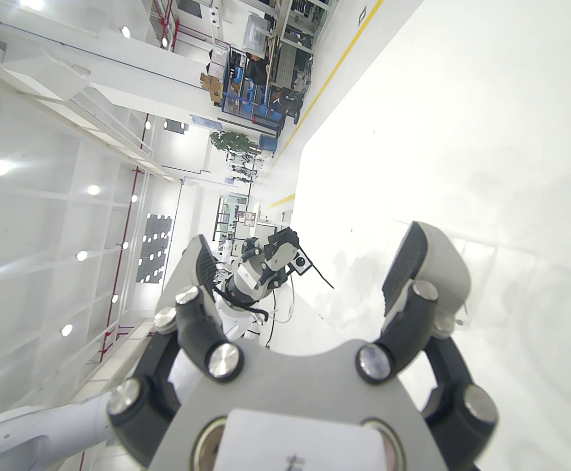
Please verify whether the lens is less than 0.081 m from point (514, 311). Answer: No.
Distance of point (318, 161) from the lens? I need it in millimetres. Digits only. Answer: 673
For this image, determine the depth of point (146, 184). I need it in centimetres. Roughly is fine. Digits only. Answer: 640
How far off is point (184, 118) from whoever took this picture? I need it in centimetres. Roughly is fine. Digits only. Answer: 488
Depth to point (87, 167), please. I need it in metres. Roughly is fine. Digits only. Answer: 4.95
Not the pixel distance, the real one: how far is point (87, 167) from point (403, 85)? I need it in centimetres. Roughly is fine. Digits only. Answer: 727
